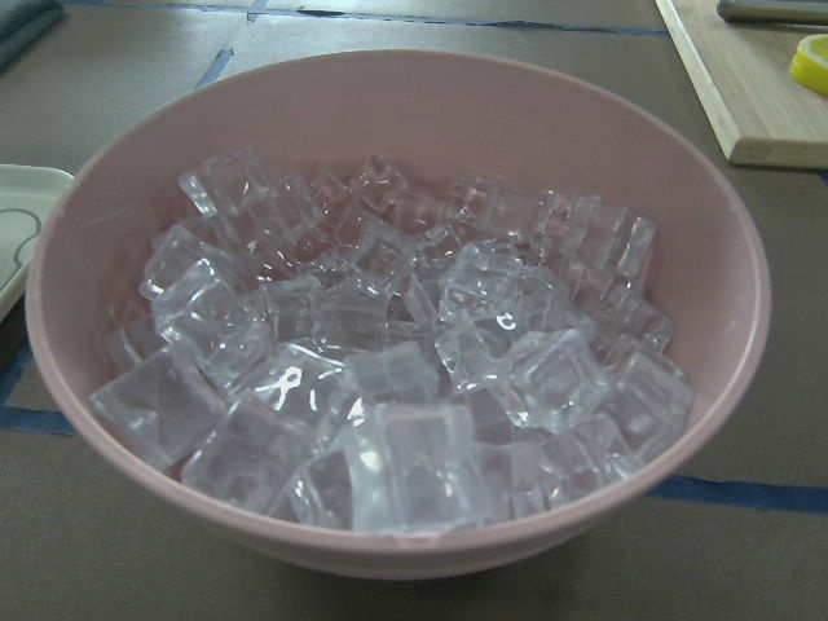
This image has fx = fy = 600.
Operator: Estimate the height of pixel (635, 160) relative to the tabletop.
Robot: approximately 8.2cm
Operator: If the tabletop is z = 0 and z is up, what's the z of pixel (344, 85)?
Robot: approximately 8.7cm
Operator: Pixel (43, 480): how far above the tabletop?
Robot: approximately 0.0cm
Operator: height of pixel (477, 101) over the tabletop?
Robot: approximately 8.2cm
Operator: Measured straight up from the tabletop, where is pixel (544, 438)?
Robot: approximately 6.7cm
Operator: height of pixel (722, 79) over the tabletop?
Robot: approximately 1.7cm
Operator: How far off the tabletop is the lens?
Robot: approximately 20.4cm
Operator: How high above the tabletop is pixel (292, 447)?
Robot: approximately 7.6cm
